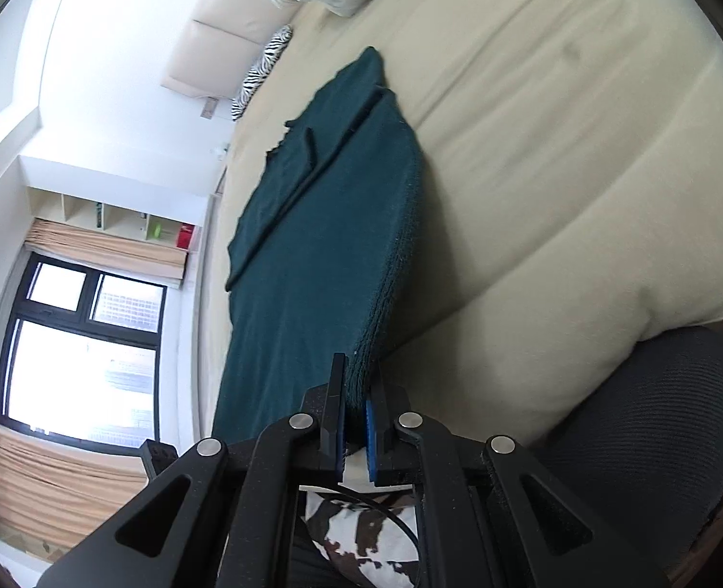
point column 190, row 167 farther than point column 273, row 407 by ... 1.70 metres
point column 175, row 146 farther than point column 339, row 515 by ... 1.54 metres
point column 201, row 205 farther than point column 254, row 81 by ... 0.87 metres
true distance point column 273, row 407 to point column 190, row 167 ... 2.47 metres
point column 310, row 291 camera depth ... 0.34 metres
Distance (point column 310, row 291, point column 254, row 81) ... 1.78 metres
